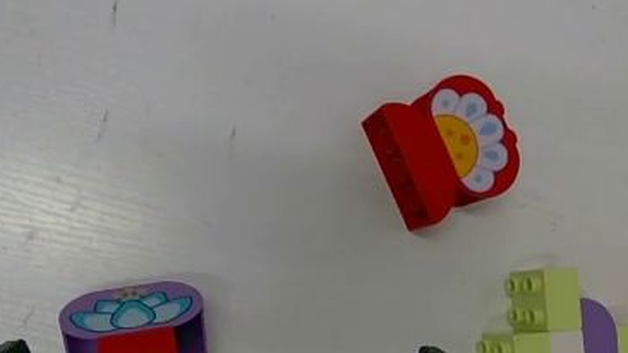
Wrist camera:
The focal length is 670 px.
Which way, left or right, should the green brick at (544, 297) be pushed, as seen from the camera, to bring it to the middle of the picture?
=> left
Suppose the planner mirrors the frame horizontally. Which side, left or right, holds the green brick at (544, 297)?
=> left
